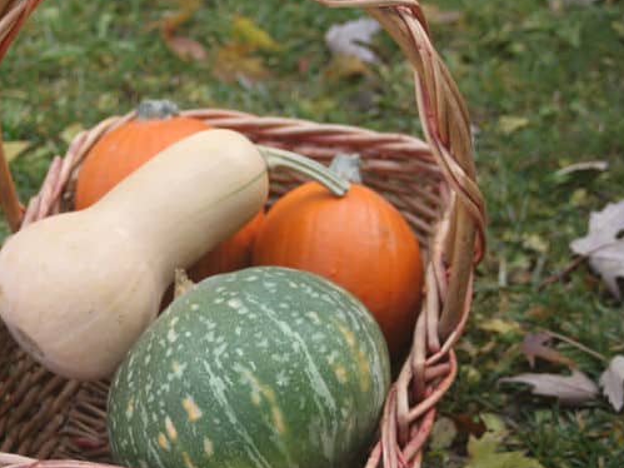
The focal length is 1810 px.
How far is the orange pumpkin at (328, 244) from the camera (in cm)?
148.9
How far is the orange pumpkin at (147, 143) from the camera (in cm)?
154.0
